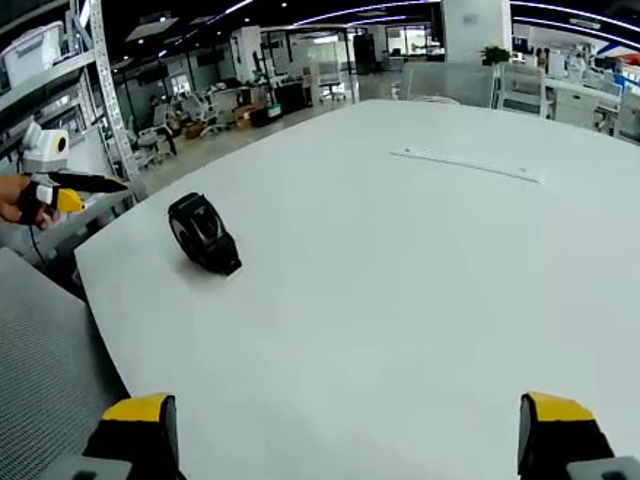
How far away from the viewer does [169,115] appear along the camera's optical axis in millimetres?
4628

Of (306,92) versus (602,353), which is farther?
(306,92)

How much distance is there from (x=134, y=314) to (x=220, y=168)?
1.525 feet

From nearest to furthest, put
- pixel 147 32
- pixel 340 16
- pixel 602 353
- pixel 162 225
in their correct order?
pixel 602 353 < pixel 162 225 < pixel 147 32 < pixel 340 16

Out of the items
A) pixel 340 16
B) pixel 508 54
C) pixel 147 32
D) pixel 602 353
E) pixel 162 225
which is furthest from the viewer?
pixel 340 16

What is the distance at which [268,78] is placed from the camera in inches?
179.12

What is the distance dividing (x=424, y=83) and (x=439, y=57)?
4.992 m

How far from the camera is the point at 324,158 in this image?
625 mm

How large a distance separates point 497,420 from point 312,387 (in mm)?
139

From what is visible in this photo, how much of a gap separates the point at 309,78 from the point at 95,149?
450.2cm

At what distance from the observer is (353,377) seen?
0.217 metres

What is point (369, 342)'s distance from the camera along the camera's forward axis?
0.792 ft

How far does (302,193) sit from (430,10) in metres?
6.498

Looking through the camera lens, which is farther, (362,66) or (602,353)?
(362,66)

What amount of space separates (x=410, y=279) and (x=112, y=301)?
1.261ft

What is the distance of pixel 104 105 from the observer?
2.797ft

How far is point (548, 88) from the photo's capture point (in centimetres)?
207.3

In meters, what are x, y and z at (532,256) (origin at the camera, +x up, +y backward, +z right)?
(-0.015, -0.282, 0.234)

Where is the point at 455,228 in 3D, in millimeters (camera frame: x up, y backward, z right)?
(15, -349, 164)

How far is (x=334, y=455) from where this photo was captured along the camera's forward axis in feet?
0.548

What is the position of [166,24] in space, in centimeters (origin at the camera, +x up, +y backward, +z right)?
(403.0, -420.0, -296.7)

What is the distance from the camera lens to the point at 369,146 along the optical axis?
25.54 inches

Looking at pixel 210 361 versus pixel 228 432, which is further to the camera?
pixel 210 361
